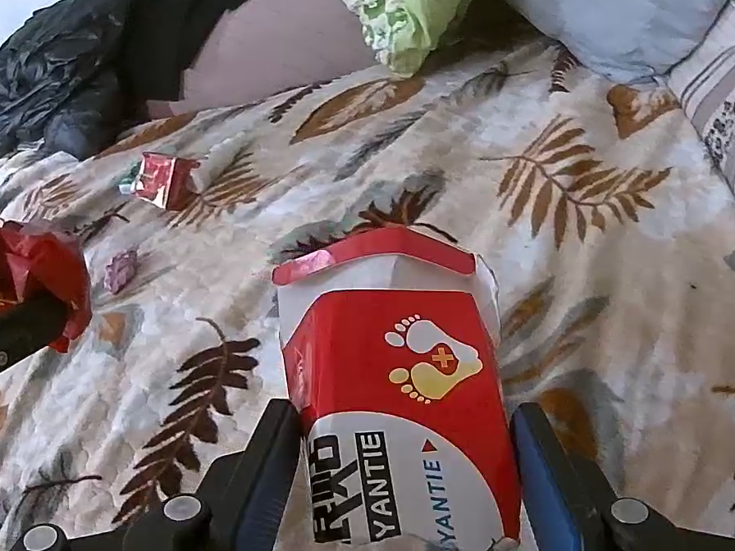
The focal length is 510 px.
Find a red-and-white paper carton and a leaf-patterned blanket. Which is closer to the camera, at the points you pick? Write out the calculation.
Red-and-white paper carton: pixel (385, 317), depth ≈ 12.4 cm
Leaf-patterned blanket: pixel (645, 332), depth ≈ 25.7 cm
Depths: 12.4 < 25.7
Closer to the camera: red-and-white paper carton
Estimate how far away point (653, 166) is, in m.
0.371
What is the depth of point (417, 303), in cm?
12.9
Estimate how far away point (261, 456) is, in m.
0.092
